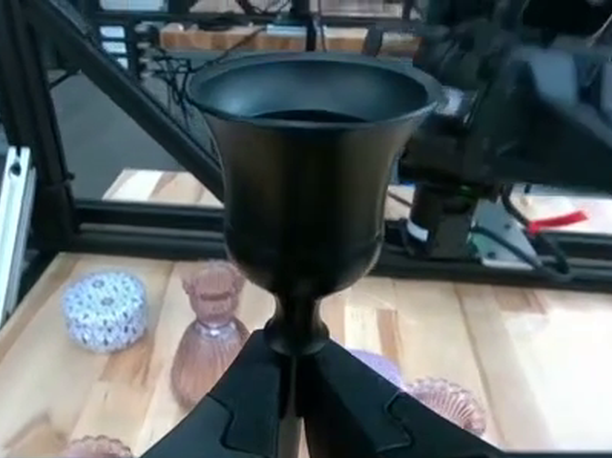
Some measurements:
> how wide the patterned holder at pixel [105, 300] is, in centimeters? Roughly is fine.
6 centimeters
